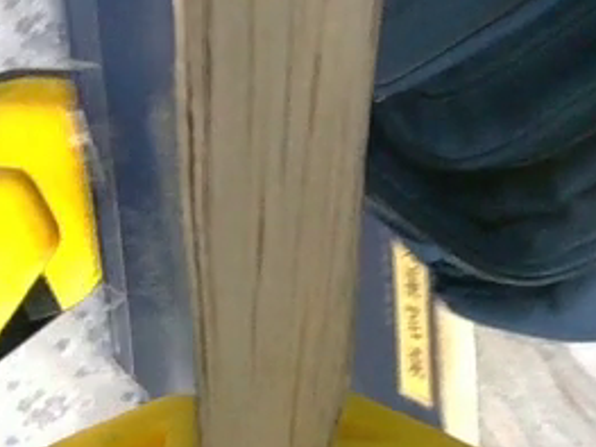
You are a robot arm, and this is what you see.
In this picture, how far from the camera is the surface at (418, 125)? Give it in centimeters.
The surface at (418, 125) is at a depth of 32.2 cm.
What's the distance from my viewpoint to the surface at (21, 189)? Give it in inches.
The camera sees the surface at (21, 189) at a depth of 5.9 in.
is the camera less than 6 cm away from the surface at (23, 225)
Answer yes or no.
No
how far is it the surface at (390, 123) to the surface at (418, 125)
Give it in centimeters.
Going straight from the surface at (390, 123) to the surface at (418, 125) covers 1.6 cm.
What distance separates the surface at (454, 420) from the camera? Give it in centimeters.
The surface at (454, 420) has a depth from the camera of 42.3 cm.
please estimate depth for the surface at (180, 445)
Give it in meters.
The z-distance from the camera to the surface at (180, 445) is 0.082 m.
